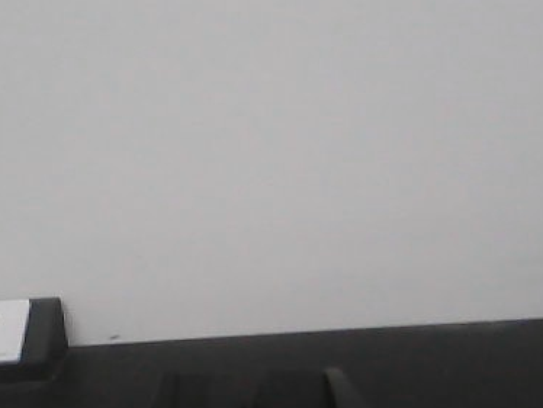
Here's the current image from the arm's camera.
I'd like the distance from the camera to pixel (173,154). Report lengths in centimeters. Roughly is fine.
81 cm
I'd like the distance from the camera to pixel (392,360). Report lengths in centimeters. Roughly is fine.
78 cm
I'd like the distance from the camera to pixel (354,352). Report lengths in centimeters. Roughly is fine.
80 cm
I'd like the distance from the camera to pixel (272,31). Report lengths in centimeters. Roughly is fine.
79 cm
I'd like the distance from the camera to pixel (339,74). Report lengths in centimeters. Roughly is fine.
80 cm
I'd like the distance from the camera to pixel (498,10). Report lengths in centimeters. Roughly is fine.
79 cm
